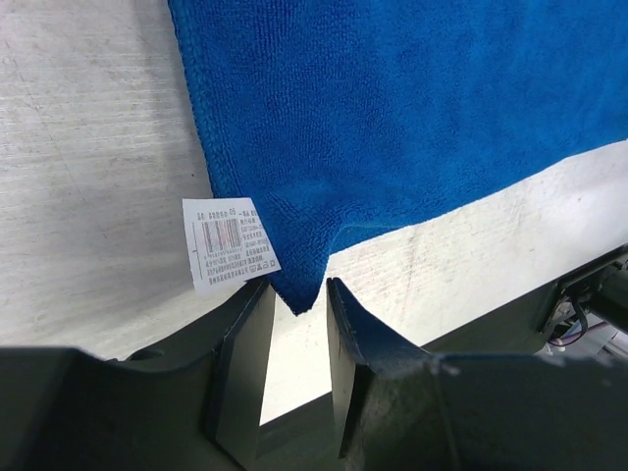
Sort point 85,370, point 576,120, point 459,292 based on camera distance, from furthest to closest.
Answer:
point 459,292 → point 576,120 → point 85,370

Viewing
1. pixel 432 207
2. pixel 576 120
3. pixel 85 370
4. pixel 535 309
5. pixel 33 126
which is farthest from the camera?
pixel 535 309

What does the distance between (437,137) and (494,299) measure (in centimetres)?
20.1

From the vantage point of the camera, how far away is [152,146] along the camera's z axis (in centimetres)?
11.9

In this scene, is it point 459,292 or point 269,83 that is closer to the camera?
point 269,83

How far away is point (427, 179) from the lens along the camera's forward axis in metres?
0.18

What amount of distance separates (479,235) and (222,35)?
206 mm

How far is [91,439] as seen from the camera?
0.04 meters

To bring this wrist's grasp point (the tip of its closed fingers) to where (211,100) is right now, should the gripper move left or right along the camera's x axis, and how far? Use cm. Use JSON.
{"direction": "left", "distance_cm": 2.5}

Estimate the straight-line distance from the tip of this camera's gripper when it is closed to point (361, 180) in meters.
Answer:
0.05

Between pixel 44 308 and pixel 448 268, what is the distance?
22.0 centimetres

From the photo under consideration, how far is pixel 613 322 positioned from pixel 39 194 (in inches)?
20.43

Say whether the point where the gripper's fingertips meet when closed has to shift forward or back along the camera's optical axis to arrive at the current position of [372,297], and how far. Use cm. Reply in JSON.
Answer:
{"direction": "forward", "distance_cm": 7.5}

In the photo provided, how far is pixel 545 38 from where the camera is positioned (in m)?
0.18

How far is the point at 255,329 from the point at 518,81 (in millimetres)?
179

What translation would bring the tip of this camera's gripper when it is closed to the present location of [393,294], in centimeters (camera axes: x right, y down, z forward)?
(5.5, 1.6, 8.6)

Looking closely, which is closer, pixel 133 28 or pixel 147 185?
pixel 133 28

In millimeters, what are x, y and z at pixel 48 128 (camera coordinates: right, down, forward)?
(-71, -30, 102)

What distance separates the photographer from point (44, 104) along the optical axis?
0.10 metres

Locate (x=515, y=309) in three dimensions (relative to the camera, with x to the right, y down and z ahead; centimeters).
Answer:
(19.1, 6.5, 35.9)

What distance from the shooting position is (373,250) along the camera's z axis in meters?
0.20

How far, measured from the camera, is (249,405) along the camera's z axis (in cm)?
9.8

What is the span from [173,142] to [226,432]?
0.288ft

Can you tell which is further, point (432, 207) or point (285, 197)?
point (432, 207)

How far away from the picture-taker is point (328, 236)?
0.466ft

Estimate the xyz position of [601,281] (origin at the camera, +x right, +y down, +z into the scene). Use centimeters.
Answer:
(31.8, 4.5, 41.9)

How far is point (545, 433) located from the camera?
29 millimetres
